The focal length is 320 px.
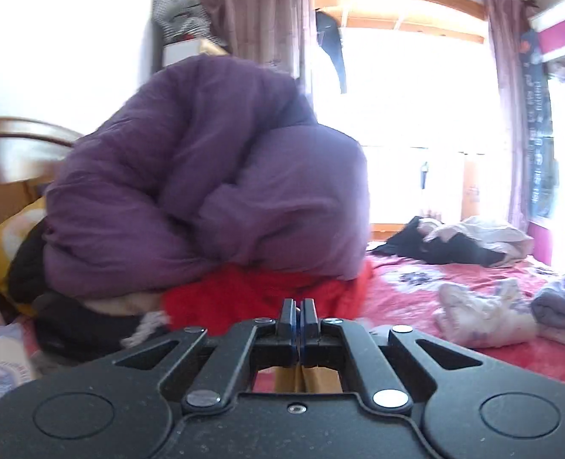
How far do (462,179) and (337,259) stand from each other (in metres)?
3.179

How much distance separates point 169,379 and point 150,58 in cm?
211.5

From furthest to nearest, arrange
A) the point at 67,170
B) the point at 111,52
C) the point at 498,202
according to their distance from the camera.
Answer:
the point at 498,202, the point at 111,52, the point at 67,170

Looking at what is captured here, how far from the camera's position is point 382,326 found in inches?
24.88

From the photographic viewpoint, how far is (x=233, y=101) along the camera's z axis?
62.1cm

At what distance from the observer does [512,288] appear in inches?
22.08

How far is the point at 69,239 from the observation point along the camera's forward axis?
0.529 m

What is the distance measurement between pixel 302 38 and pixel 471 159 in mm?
2251

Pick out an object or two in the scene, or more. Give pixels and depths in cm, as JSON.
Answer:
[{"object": "unfolded clothes", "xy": [445, 240], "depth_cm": 101.4}]

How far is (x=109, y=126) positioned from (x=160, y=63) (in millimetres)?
1492

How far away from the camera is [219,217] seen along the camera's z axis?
2.056 feet

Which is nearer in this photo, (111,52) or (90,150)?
(90,150)

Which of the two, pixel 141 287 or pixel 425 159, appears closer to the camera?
pixel 141 287

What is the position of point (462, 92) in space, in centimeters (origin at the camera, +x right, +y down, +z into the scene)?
(193.5, -149.9, 281.0)

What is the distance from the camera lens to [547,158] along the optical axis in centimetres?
156.9

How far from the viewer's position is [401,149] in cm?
320.7

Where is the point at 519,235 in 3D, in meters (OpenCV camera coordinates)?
(0.933, 0.023, 0.998)

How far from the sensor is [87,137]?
602 millimetres
